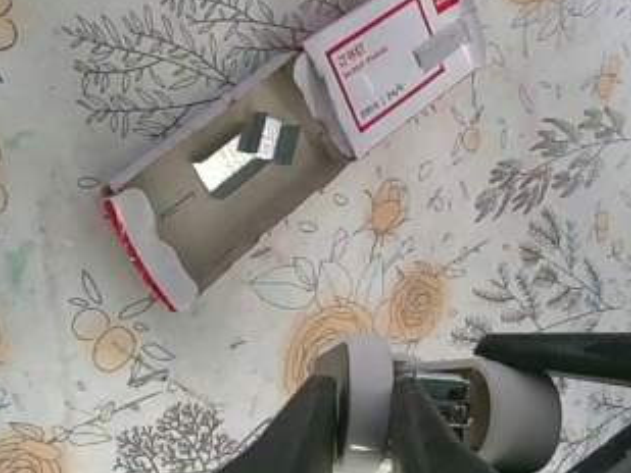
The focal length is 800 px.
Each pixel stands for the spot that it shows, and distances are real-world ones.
measured distance the spot at 127,447 to the spot at 340,402: 4 in.
the spot at 576,11 to the spot at 115,151 straight line: 8 in.
camera depth of the spot at 340,329: 10 in.
the spot at 1,268 rearward offset from the spot at 340,402: 2 in.
lens-to-spot at 115,151 distance: 8 in.
camera range to the spot at 239,274: 9 in.
distance from camera to the spot at 576,11: 13 in.
the spot at 127,447 z-depth: 9 in.
